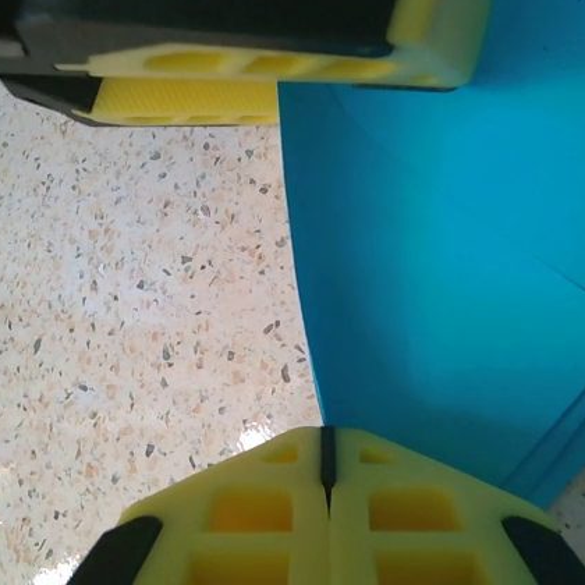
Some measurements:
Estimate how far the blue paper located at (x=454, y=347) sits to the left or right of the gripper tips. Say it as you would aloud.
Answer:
right by twenty-four millimetres
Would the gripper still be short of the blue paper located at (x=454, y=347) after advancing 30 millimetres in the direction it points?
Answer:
no
